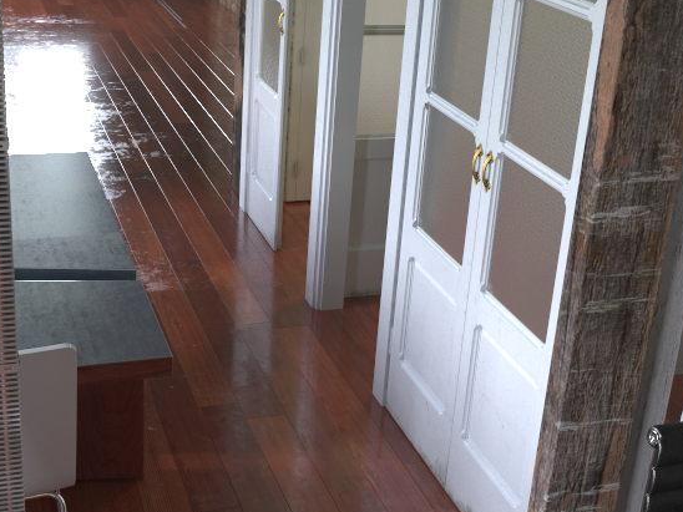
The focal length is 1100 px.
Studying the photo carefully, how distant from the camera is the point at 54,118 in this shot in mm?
6925

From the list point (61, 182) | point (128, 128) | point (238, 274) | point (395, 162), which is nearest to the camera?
point (395, 162)

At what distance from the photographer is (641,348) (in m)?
2.26

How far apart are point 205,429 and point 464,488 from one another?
3.03 feet

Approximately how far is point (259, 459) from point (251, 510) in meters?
0.28

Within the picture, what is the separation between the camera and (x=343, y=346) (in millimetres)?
4368

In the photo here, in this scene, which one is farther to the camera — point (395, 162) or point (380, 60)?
point (380, 60)

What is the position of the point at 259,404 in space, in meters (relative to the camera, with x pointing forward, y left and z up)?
(3.93, 0.29, -0.53)

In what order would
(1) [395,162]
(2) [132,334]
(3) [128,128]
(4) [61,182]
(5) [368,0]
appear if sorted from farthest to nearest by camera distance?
(3) [128,128], (5) [368,0], (4) [61,182], (1) [395,162], (2) [132,334]

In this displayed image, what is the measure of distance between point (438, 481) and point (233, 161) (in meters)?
2.77

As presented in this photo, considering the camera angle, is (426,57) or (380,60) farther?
(380,60)

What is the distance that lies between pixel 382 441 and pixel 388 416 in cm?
17

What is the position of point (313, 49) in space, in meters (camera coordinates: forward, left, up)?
(5.51, 0.14, 1.04)

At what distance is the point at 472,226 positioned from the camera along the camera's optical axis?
10.5ft

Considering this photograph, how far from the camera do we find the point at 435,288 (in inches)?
138

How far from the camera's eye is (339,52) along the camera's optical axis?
166 inches

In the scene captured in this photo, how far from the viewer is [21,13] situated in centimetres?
983

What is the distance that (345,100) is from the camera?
431 centimetres

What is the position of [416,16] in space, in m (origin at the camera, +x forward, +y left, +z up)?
(3.43, -0.23, 0.75)

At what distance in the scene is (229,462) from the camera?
3.58m

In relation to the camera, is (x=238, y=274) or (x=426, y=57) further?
(x=238, y=274)

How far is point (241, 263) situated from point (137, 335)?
2125 mm

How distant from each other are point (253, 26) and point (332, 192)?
1228 mm
